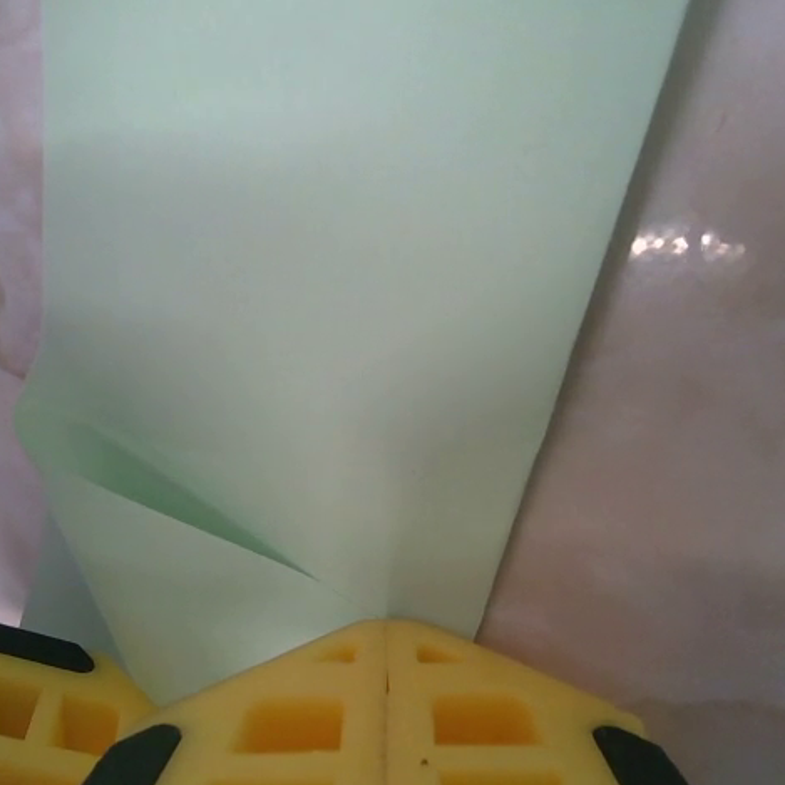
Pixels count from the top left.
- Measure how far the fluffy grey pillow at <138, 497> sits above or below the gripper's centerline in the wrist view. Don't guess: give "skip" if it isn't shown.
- skip
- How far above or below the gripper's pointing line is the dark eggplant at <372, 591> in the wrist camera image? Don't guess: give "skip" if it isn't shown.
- skip
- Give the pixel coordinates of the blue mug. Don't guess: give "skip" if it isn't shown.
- skip
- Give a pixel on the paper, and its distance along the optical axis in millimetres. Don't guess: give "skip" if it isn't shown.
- <337, 248>, 82 mm
